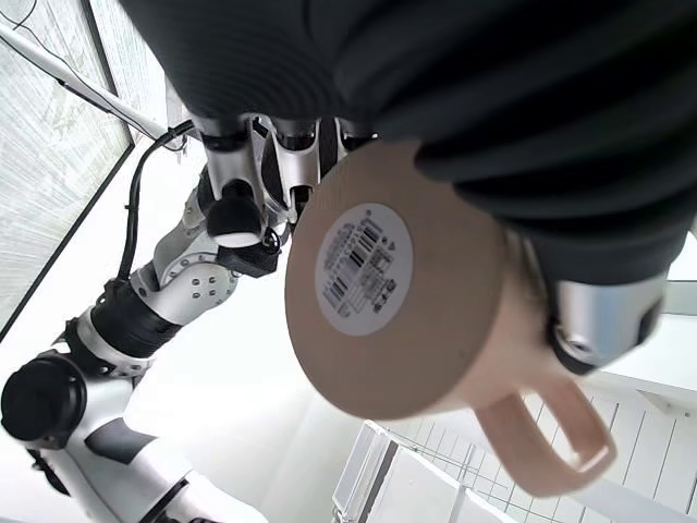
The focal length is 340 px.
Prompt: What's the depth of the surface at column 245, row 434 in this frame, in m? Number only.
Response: 1.85

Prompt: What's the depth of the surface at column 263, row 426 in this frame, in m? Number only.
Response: 1.89

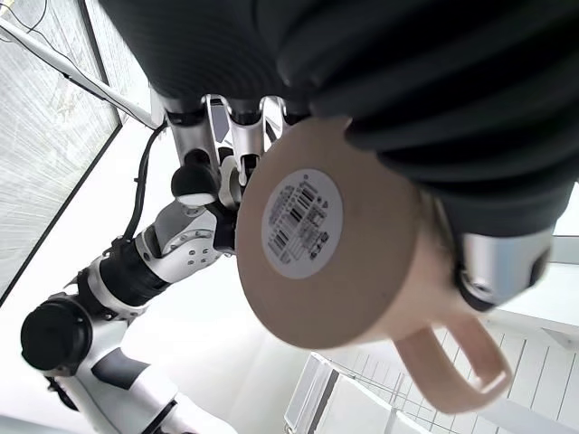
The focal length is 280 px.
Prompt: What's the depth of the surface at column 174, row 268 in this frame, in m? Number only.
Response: 0.28

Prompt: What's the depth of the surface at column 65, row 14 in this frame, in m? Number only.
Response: 1.09

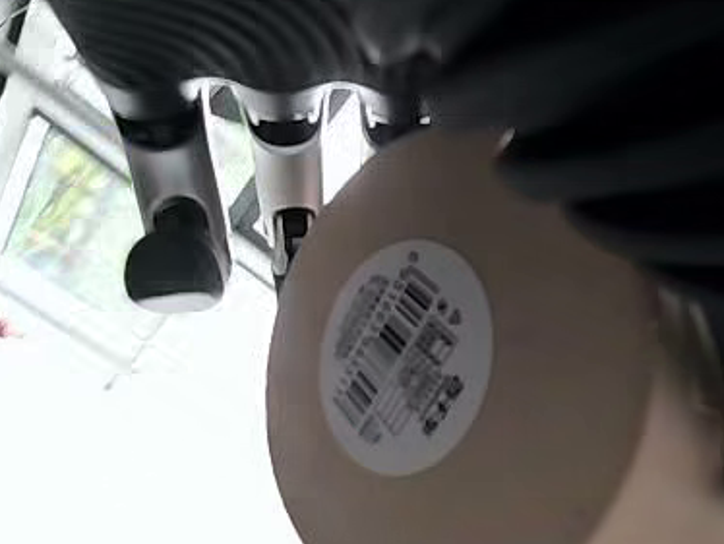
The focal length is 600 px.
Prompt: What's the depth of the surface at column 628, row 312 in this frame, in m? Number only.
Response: 0.07

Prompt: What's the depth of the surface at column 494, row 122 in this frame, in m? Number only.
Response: 0.07

